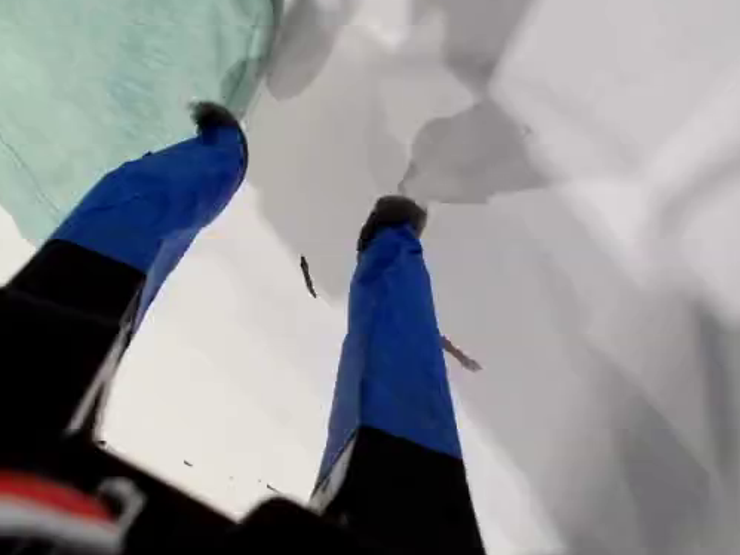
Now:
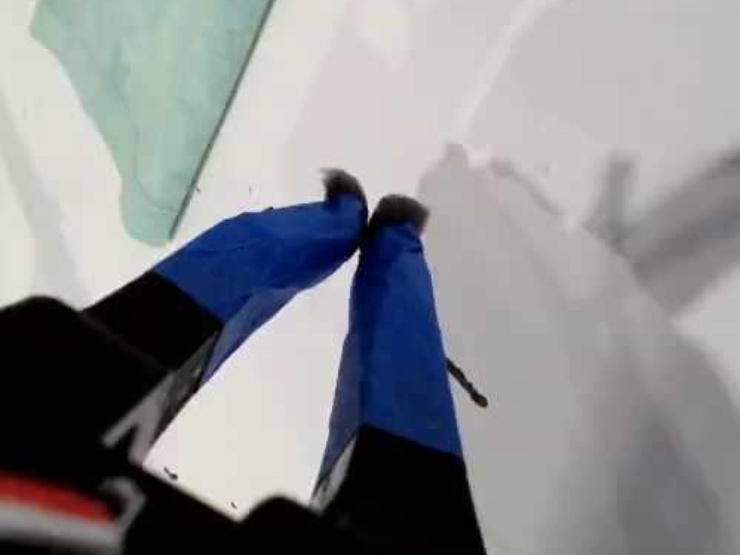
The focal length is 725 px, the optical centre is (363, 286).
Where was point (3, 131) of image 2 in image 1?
out of view
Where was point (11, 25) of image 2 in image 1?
out of view
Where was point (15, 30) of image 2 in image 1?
out of view
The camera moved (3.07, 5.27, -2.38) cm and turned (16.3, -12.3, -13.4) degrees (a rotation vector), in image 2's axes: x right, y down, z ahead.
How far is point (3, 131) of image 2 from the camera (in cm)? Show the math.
Match in image 1: out of view, so can't triangulate
Estimated depth ≈ 45.0 cm
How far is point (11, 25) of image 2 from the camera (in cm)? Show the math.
Match in image 1: out of view, so can't triangulate
Estimated depth ≈ 42.7 cm
